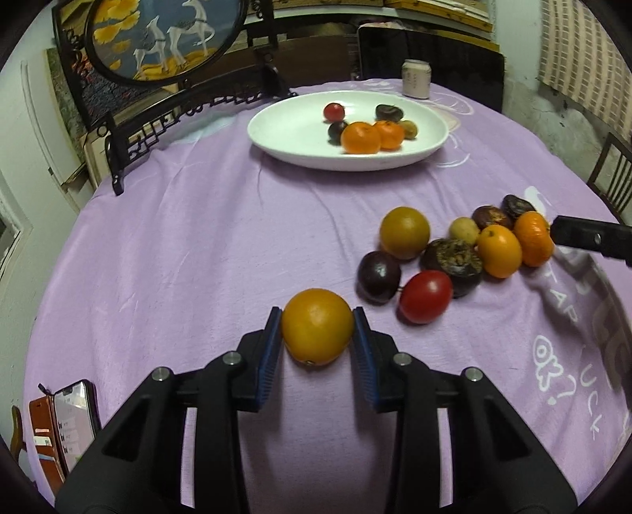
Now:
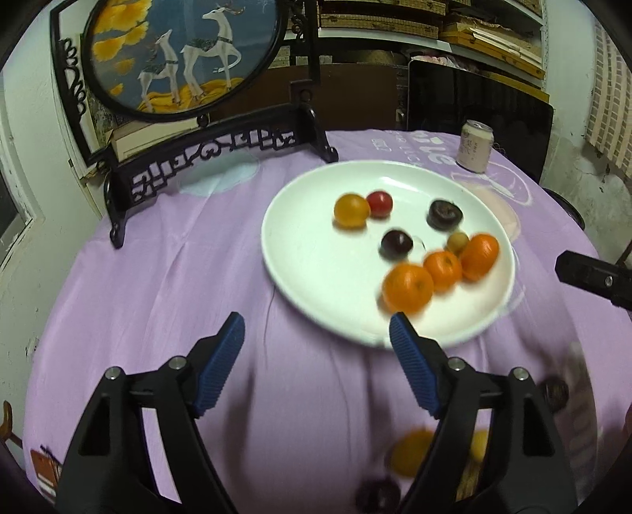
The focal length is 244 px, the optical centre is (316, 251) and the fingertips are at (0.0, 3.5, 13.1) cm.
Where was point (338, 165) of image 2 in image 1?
[299, 95]
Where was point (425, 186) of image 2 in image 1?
[371, 101]
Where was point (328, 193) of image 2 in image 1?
[294, 113]
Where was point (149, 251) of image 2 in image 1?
[151, 181]
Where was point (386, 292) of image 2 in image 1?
[344, 142]
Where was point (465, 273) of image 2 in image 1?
[407, 136]
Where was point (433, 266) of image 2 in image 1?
[380, 127]
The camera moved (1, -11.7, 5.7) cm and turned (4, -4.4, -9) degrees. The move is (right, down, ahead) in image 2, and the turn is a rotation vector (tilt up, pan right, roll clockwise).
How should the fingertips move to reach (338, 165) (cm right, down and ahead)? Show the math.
Same point in image 1: (299, 95)
Lens distortion: too large to triangulate
Estimated depth ≈ 30.1 cm
Right of the camera ≈ 2.9 cm
Down from the camera ≈ -11.1 cm
From the fingertips = (right, down, depth) - fingertips = (2.9, -11.1, 30.1) - (0.0, 3.5, 13.1) = (2.9, -14.6, 17.0) cm
Between the fingers? no
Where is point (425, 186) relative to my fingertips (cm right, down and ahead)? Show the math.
Same point in image 1: (371, 101)
Lens distortion: too large to triangulate
Estimated depth ≈ 29.1 cm
Right of the camera ≈ 14.5 cm
Down from the camera ≈ -8.5 cm
From the fingertips = (right, down, depth) - fingertips = (14.5, -8.5, 29.1) - (0.0, 3.5, 13.1) = (14.5, -12.0, 16.0) cm
Between the fingers? no
